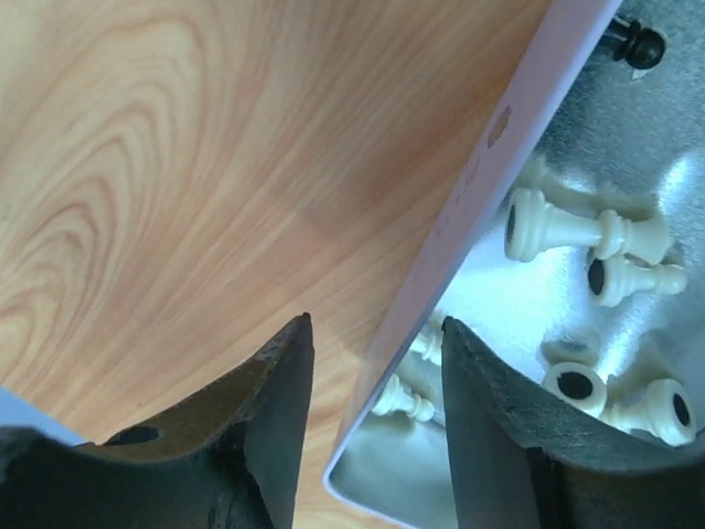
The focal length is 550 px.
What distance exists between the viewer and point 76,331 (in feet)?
0.816

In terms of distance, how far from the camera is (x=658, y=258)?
140 mm

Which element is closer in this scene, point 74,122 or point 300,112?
point 300,112

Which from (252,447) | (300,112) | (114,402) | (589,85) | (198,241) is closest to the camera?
(252,447)

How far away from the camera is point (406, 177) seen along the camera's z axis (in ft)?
0.514

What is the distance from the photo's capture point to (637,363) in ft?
0.565

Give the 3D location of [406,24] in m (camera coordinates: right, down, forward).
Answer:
(0.013, -0.057, 0.131)

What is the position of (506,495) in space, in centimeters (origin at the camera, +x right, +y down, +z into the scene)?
(2.1, 3.1, 7.3)

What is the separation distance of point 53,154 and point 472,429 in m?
0.165

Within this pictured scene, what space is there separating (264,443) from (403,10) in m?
0.101

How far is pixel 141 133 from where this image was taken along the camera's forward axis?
0.173 meters

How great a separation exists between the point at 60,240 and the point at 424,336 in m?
0.141

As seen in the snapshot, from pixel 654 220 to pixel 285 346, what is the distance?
9.9 cm

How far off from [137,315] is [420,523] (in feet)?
0.449

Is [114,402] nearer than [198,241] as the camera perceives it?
No

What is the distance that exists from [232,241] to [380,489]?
0.314 ft

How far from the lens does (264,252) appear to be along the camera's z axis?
0.623 ft

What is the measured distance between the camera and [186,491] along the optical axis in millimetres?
51

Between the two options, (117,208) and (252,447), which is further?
(117,208)

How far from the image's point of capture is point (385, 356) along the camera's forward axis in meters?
0.153

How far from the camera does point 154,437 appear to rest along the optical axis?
7.3 cm

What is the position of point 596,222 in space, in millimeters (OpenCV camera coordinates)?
(63, -11, 138)

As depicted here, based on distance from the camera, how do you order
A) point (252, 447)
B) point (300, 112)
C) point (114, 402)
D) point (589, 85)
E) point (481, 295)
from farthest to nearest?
point (114, 402) > point (481, 295) > point (300, 112) > point (589, 85) > point (252, 447)
